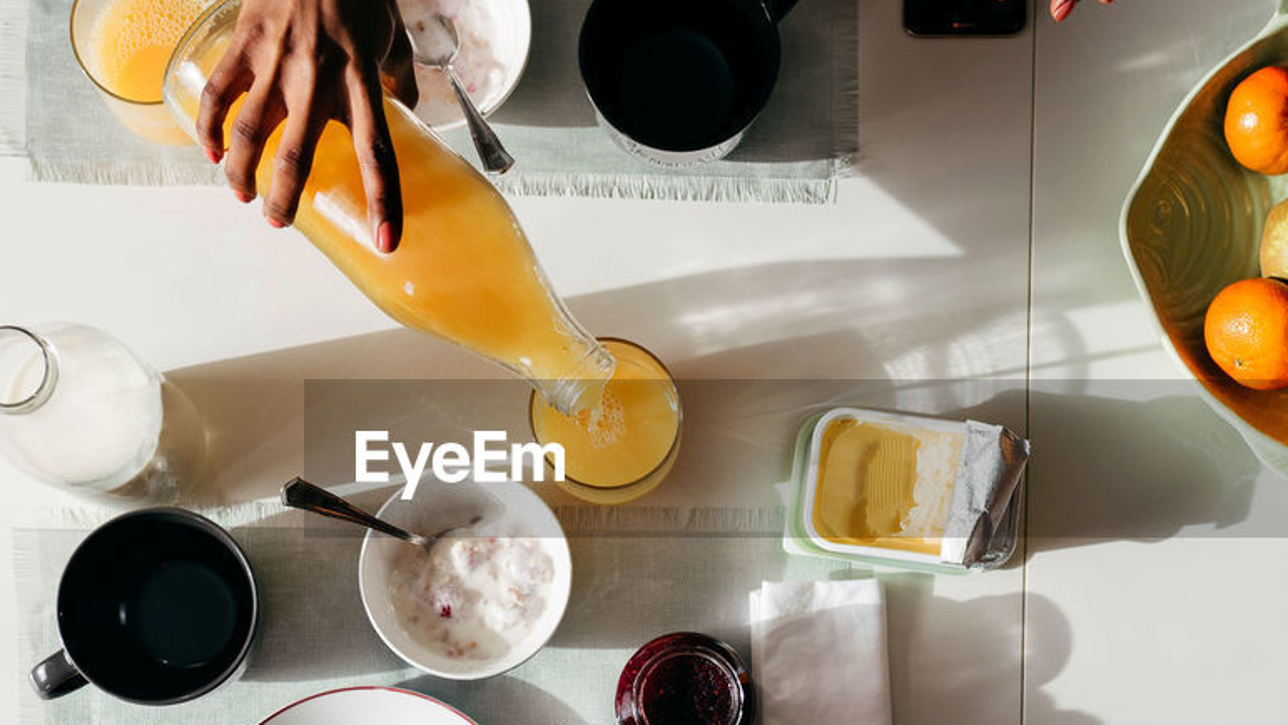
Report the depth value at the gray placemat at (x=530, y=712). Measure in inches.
35.5 in
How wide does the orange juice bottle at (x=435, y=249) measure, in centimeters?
8.3 cm
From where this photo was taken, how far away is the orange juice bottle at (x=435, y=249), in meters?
0.767 m
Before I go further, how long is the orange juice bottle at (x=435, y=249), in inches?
10.8 in
